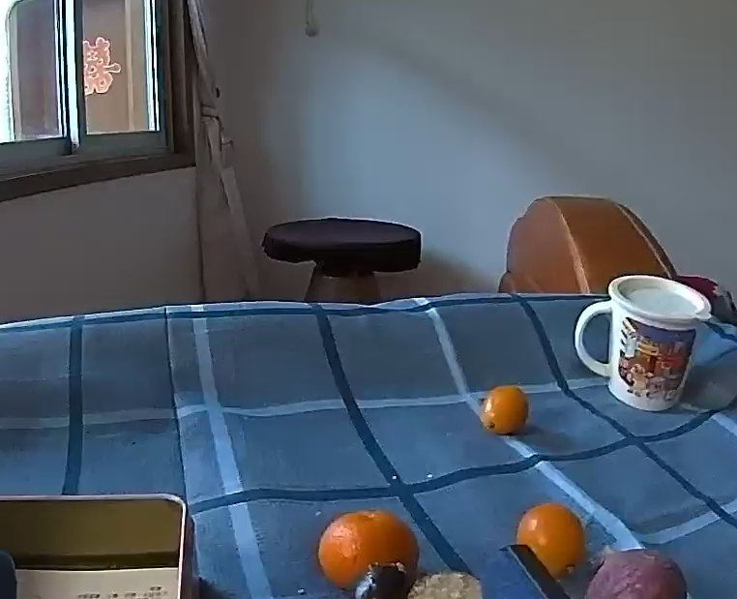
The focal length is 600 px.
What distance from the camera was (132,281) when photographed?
2032 millimetres

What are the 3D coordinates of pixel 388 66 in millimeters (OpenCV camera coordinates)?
(123, -1031, 2504)

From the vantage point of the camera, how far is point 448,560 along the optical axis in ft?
0.959

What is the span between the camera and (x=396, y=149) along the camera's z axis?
2601 mm

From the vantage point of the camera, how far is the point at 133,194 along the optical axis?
2.002 metres

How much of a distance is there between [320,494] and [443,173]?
2.380 m

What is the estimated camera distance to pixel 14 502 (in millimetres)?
236

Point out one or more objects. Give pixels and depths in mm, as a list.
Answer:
- purple fruit [634, 594]: 213 mm
- open tin box [47, 502]: 241 mm

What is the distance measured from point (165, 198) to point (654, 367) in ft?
6.899

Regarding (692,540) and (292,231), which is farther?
(292,231)

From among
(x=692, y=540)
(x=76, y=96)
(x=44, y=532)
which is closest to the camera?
(x=44, y=532)

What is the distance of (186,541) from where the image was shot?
224 mm

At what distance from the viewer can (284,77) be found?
258.8 centimetres

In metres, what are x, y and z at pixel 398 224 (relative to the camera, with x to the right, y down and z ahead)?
(0.131, -0.308, 2.462)

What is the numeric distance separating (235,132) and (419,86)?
88.1cm

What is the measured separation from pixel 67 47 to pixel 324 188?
1.343 m

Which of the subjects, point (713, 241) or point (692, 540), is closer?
point (692, 540)

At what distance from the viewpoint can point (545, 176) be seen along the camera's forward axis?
8.215ft
